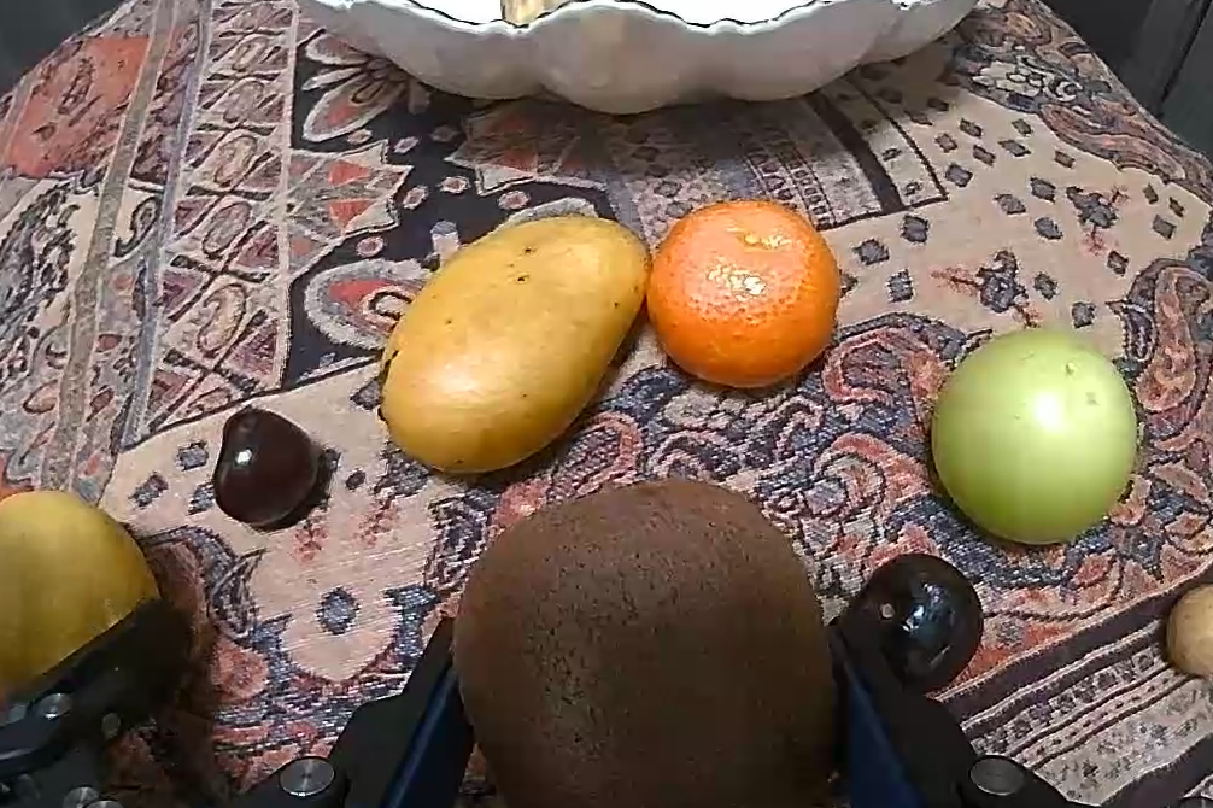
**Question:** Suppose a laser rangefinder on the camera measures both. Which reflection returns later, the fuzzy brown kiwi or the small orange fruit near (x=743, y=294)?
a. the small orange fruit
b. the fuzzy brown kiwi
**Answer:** a.

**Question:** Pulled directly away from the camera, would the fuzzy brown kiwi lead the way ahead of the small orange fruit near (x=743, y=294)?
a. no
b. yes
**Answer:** a.

